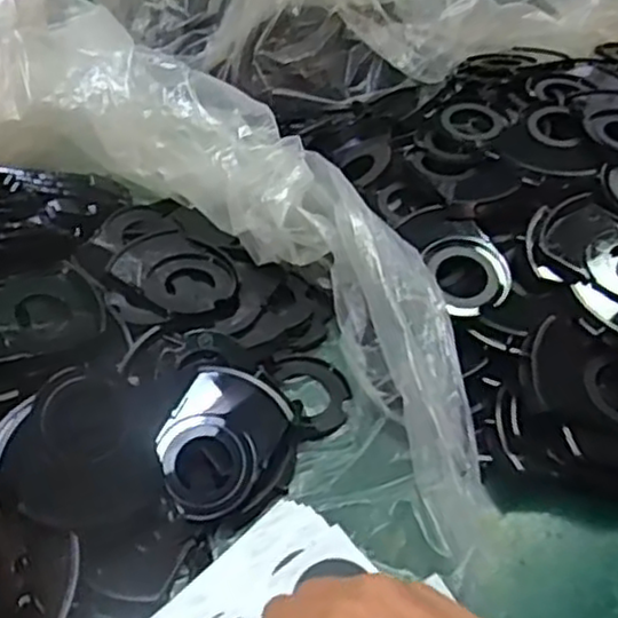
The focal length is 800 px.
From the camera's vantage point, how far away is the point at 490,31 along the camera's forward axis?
0.61m

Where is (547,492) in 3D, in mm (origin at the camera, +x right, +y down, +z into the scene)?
(122, 93, 423)

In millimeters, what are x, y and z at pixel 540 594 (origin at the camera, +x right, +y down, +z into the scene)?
(108, 133, 389)

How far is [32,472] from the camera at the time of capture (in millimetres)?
387

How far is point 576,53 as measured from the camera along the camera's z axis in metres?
0.64

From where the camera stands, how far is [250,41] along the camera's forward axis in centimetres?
60.3

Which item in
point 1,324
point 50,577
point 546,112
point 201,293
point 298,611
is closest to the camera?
point 298,611

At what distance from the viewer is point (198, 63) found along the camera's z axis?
61.0 centimetres

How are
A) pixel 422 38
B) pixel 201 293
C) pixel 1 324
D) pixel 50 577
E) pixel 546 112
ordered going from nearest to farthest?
1. pixel 50 577
2. pixel 1 324
3. pixel 201 293
4. pixel 546 112
5. pixel 422 38

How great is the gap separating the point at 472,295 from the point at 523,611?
167 millimetres

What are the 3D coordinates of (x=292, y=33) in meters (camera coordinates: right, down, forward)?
(-0.013, -0.215, 0.609)

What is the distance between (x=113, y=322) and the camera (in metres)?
0.44

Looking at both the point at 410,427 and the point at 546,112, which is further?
the point at 546,112

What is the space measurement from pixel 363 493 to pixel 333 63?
1.185 feet

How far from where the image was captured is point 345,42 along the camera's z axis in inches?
24.63

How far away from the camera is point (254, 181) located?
470 millimetres

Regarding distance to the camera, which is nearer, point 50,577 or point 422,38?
point 50,577

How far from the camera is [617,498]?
0.41 meters

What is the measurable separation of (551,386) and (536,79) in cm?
25.3

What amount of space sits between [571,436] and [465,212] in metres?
0.15

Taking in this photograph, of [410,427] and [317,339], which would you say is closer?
[410,427]

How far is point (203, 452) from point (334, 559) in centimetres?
8.7

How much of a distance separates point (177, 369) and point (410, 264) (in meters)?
0.14
